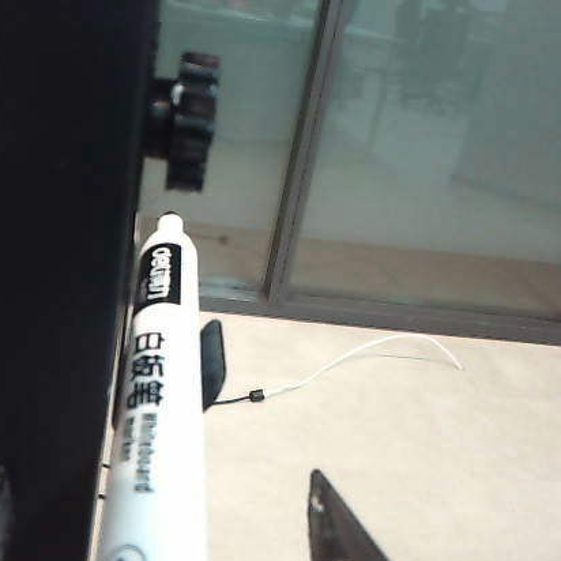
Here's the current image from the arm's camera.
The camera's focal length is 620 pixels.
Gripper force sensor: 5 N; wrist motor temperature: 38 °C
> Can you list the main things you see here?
Whiteboard marker, black knob, thin white cord, glass panels, dark pointed object
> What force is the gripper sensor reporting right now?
The gripper force sensor is reporting 5 N.
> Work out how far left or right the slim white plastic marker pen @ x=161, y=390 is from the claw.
Approximately 0.001 m left.
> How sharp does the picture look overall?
It's a bit soft and grainy, though the larger printed lettering is still readable.
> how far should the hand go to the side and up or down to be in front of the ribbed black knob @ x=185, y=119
Just 0.003 m right and 0.050 m up.
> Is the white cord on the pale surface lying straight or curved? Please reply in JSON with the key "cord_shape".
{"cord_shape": "curved"}
